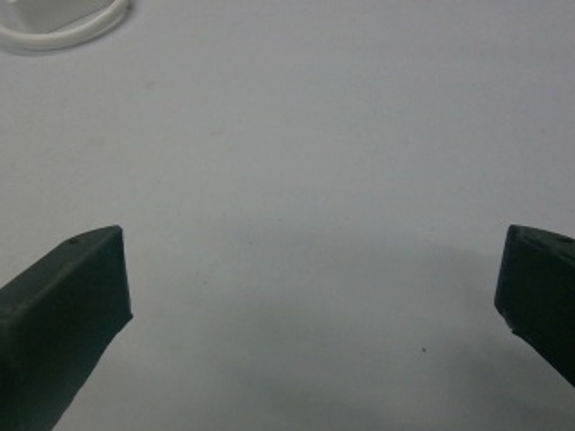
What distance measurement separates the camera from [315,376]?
11.3 cm

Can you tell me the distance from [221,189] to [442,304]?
0.296 feet

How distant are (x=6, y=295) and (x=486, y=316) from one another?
120 mm

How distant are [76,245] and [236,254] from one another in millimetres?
67

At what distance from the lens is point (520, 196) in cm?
14.0

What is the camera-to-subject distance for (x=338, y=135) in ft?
0.546

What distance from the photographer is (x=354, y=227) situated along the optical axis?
0.140m

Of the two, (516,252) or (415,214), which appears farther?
(415,214)

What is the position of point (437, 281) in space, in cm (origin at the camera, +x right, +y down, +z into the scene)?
(4.7, 2.1, 12.5)

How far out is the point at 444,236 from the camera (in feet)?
0.440

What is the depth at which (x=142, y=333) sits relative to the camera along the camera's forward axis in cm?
12.6

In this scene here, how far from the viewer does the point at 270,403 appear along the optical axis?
0.360ft

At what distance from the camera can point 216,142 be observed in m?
0.172

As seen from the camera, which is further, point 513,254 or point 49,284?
point 513,254

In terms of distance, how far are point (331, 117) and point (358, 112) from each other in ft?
0.040

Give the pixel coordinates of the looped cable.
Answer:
(47, 36)

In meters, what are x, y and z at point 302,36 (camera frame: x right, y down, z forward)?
(0.008, -0.098, 0.212)
